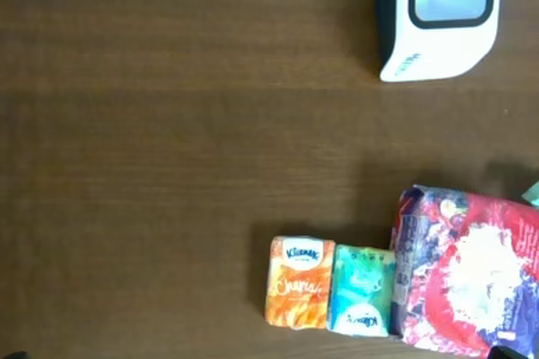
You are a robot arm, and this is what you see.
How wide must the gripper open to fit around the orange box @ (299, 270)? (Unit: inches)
about 2.0 in
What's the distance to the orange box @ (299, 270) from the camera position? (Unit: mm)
about 381 mm
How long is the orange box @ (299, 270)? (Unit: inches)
about 3.0 in
